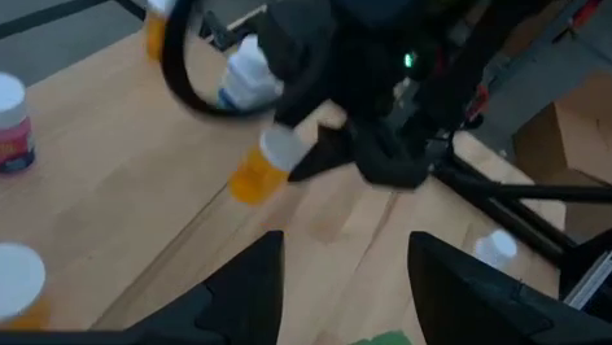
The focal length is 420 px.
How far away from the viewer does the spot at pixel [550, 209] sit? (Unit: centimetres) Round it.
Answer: ~84 cm
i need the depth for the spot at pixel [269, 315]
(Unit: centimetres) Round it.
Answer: ~8 cm
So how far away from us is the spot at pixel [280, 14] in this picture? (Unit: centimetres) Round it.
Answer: ~27 cm
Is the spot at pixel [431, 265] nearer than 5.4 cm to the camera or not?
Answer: no
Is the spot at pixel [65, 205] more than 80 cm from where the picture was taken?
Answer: no
